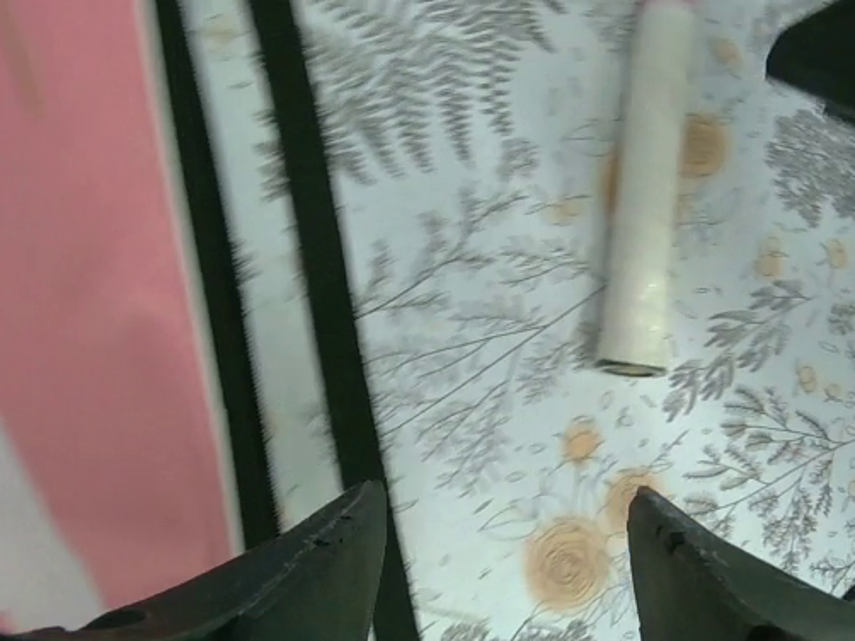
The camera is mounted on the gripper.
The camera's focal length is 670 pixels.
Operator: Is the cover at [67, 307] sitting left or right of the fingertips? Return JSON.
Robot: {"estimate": "left"}
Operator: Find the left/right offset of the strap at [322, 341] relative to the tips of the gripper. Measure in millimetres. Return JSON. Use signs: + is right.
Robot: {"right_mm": -71}
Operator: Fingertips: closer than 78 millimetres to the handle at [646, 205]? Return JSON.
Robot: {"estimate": false}
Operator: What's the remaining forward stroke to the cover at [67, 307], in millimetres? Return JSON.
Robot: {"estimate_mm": 81}
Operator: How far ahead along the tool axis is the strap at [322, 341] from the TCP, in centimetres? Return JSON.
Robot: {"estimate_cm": 10.3}
